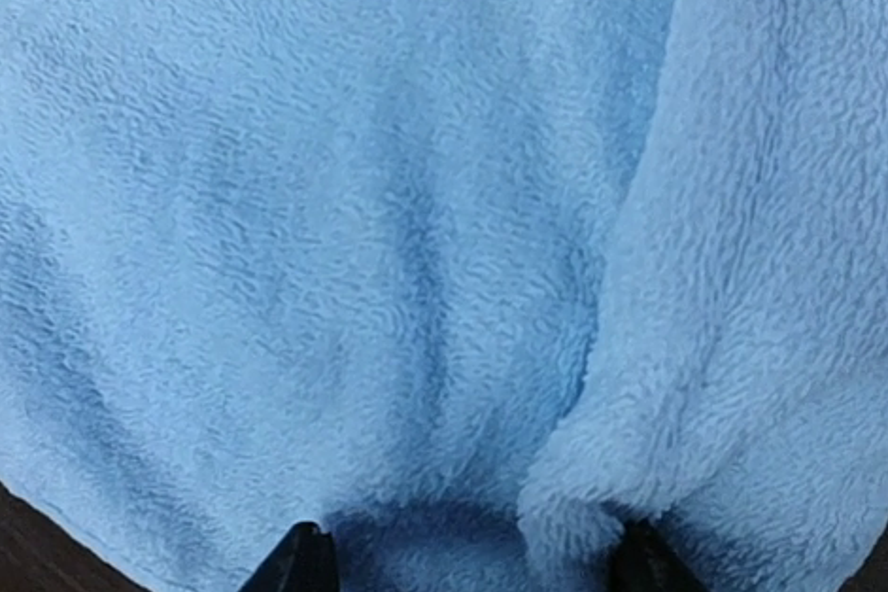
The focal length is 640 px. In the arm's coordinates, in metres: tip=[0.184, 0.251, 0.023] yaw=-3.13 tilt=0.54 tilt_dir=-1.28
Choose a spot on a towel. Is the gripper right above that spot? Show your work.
Towel: at (443, 161)
Where the gripper would land: (469, 553)
Gap right in the picture ≈ -0.002 m
Gap up in the picture ≈ 0.062 m
Picture right, in the arm's axes = (cos(yaw), sin(yaw)) = (cos(-3.13), sin(-3.13)) = (-1.000, -0.012)
Picture up, in the arm's axes = (-sin(yaw), cos(yaw)) = (0.012, -1.000)
Move = gap right × picture right + gap up × picture up = -0.002 × (-1.000, -0.012) + 0.062 × (0.012, -1.000) = (0.003, -0.062) m
Goal = tip + move = (0.184, 0.251) + (0.003, -0.062) = (0.187, 0.189) m
Distance to move = √(0.003² + (-0.062)²) = 0.062 m
Lined up (within 0.02 m)? 0.062 ≥ 0.02, so no
